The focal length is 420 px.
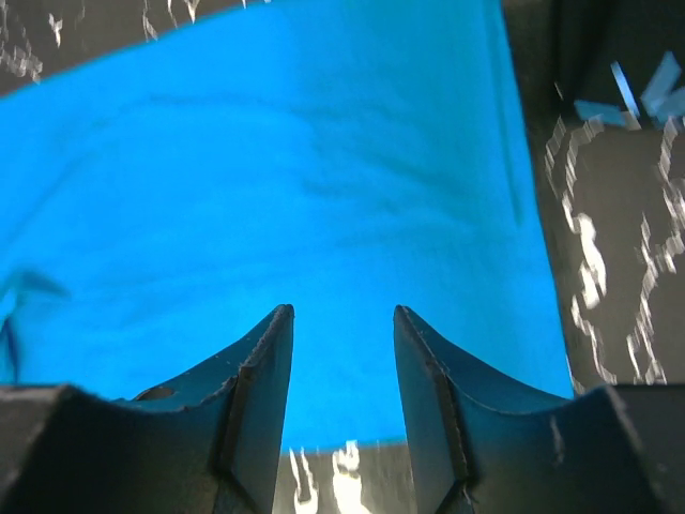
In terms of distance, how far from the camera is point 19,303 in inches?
13.06

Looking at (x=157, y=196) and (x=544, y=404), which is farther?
(x=157, y=196)

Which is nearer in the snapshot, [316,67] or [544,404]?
[544,404]

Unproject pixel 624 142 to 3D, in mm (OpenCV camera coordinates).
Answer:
(155, -66, 231)

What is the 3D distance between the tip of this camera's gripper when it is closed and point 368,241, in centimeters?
12.7

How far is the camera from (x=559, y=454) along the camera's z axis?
0.042 metres

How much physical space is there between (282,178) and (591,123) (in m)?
0.183

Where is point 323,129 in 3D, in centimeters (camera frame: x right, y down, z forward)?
(-1.4, -8.0, 25.4)

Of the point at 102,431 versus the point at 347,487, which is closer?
the point at 102,431

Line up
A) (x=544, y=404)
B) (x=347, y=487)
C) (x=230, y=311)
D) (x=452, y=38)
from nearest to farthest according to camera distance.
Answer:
(x=544, y=404) → (x=452, y=38) → (x=230, y=311) → (x=347, y=487)

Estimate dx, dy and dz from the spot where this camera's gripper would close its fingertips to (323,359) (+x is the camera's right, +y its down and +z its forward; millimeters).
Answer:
(-15, 50, 150)

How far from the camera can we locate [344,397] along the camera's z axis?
0.305 meters

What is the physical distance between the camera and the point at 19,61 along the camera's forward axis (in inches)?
10.88

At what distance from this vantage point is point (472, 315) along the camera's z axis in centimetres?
27.3

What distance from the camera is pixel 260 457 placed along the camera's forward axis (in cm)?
9.5

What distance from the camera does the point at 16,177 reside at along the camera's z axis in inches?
11.79

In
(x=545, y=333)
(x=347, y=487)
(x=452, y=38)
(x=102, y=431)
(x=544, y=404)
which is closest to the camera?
(x=102, y=431)

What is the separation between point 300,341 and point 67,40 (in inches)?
9.81

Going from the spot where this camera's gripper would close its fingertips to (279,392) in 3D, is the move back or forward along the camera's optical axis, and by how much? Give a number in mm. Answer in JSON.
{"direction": "back", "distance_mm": 28}

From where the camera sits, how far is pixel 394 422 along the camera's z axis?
0.303 m

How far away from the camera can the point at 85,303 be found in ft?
1.054

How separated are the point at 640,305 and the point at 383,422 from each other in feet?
0.607

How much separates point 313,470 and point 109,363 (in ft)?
0.602

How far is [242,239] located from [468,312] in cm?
15.8

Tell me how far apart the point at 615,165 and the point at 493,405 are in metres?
0.228

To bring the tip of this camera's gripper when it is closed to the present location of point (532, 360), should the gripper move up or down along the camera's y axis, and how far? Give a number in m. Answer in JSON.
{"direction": "down", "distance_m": 0.046}

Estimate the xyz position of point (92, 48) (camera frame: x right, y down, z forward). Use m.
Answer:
(-0.163, -0.136, 0.266)
